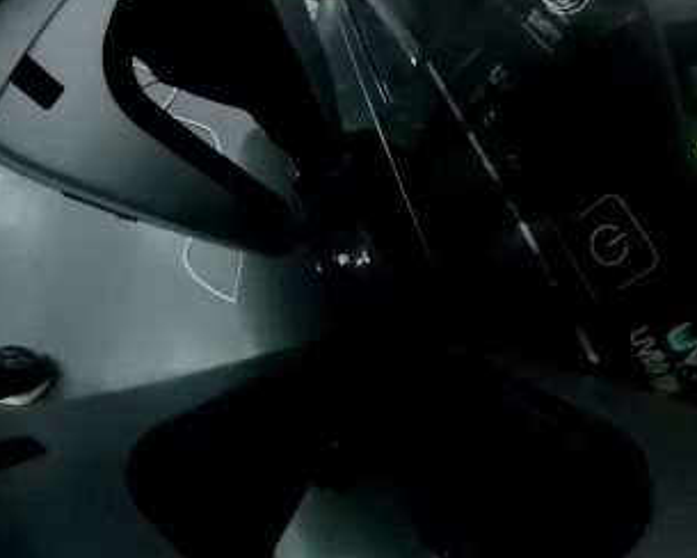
Depth reading at point [94, 88] (inches)?

2.1 inches

distance camera point [309, 85]
(in inches)

4.3 inches

Distance of point [106, 106] from camera < 1 inch?

no

